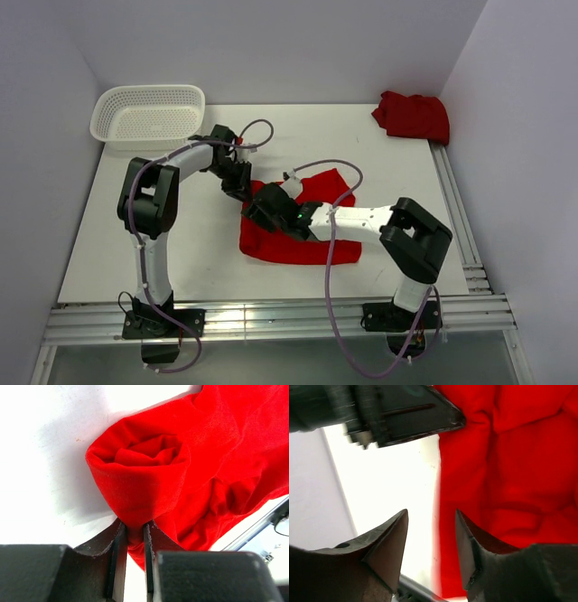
side-to-side offset of the tube at (140, 471) from fingertips
Roughly is fine.
Answer:
4 mm to the right
